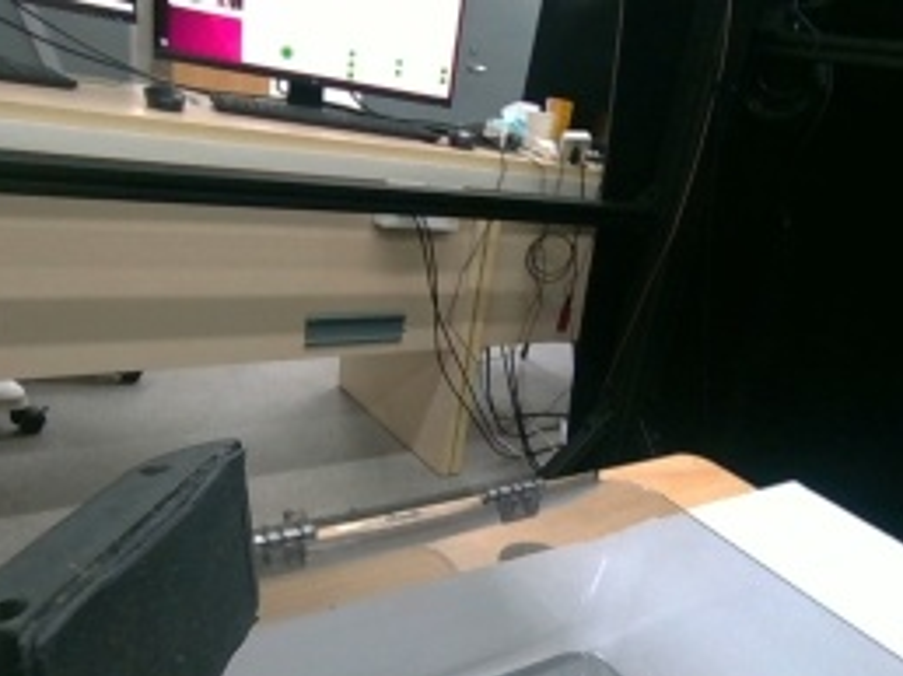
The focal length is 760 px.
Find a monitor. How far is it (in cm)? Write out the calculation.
Pixel: (365, 43)
Opposite edges: (155, 52), (456, 52)
Size in the image = 456 − 155 = 301 px
Actual size ≈ 60.7 cm
Depth = focal length × actual size / size in the image = 760 × 60.7 / 301 = 153.3 cm
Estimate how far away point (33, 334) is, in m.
1.204
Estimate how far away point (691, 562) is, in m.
0.325
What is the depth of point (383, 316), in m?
1.550
